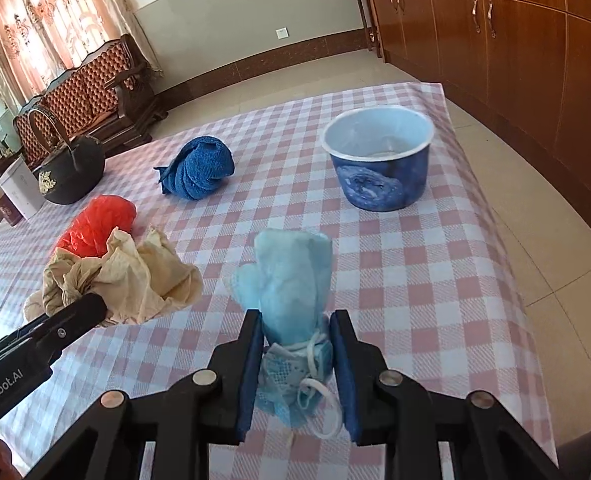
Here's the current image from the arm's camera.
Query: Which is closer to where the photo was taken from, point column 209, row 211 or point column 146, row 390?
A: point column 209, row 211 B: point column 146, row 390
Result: B
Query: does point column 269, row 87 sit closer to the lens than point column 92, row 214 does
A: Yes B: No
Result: B
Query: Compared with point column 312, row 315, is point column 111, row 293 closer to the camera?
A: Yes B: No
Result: B
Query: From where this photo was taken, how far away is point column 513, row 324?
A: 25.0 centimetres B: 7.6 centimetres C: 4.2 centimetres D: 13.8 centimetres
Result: D
